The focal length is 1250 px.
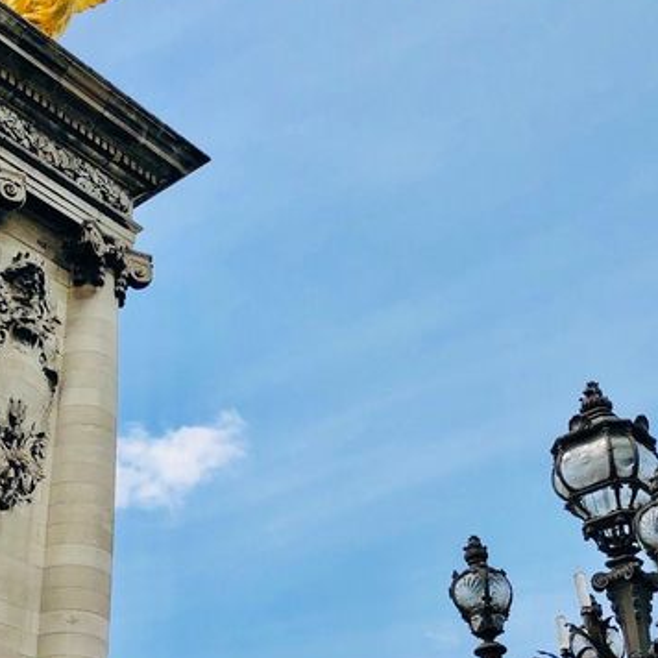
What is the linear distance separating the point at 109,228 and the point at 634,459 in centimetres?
1131

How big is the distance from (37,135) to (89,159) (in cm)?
113

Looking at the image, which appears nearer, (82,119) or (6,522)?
(6,522)

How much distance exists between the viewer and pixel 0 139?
18319 millimetres

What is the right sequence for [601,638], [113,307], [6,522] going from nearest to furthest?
[601,638] < [6,522] < [113,307]

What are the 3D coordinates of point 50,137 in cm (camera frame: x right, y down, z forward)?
(-436, -300, 1954)

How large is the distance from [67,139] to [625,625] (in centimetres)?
1288

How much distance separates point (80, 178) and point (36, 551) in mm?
6186

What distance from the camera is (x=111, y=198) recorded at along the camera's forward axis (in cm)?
2024

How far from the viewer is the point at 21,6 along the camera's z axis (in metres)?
20.3

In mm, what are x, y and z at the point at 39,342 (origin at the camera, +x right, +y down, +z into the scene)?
(-4221, 198, 18063)

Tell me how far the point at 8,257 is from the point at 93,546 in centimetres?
449

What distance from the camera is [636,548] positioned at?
412 inches

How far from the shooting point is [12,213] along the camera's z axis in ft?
60.5

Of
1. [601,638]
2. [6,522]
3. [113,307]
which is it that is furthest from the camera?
[113,307]

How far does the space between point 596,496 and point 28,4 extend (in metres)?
13.8

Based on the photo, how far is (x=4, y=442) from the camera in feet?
55.0

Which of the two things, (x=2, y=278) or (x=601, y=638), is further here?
(x=2, y=278)

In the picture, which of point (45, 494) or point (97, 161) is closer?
point (45, 494)

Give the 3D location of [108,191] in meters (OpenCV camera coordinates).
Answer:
(-3.58, -2.23, 20.23)

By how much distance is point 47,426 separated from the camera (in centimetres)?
1775

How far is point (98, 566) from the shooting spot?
664 inches

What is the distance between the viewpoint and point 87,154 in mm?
20125
